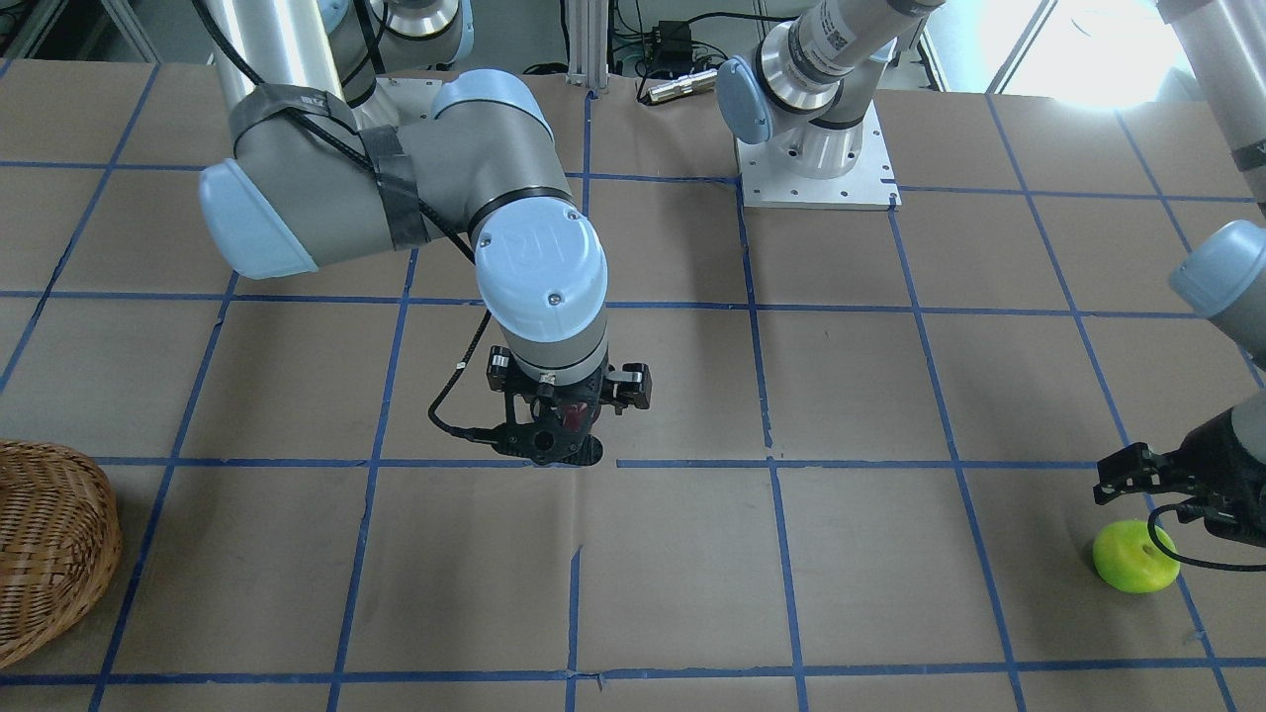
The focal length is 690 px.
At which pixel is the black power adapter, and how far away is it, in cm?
(669, 44), 228.6 cm
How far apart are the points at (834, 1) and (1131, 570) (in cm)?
70.4
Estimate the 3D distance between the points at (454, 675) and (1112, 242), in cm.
112.5
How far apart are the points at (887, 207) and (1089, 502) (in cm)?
50.7
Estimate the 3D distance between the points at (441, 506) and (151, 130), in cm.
80.9
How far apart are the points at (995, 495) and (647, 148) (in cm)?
72.3
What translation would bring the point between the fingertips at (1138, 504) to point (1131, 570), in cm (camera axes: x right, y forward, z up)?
0.2, 1.3, -7.5
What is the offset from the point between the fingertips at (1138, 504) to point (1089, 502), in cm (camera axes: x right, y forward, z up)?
2.1, 11.4, -2.1
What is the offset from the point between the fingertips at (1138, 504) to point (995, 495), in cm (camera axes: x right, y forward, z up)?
-9.7, 11.3, -1.2
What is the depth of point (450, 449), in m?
0.856
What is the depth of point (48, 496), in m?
0.780
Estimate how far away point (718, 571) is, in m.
0.798
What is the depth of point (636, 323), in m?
0.956
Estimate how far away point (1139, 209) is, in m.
1.109
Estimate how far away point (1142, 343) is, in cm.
98.4
